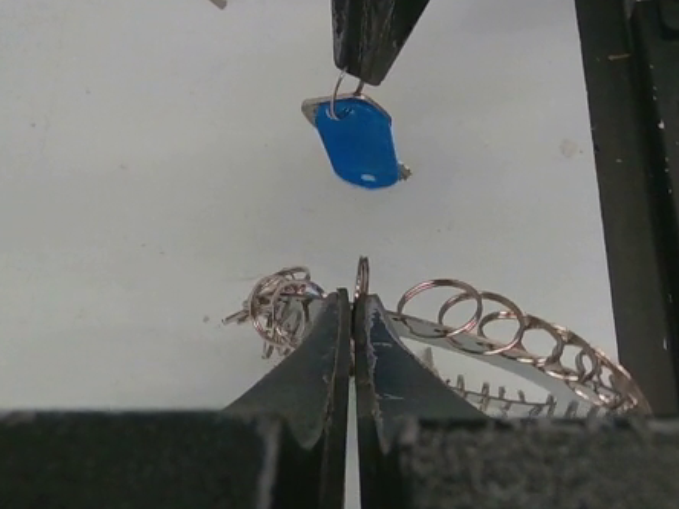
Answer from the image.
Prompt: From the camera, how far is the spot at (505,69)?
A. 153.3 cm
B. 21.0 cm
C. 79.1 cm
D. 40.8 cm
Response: D. 40.8 cm

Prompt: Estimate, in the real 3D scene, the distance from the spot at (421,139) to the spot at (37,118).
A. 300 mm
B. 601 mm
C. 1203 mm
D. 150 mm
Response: A. 300 mm

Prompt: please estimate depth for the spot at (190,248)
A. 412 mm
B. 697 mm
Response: A. 412 mm

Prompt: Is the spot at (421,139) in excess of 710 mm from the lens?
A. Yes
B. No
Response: B. No

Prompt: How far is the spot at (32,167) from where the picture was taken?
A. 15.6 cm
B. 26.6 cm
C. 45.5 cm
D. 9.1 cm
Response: C. 45.5 cm

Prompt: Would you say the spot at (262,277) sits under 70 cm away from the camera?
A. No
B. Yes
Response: B. Yes

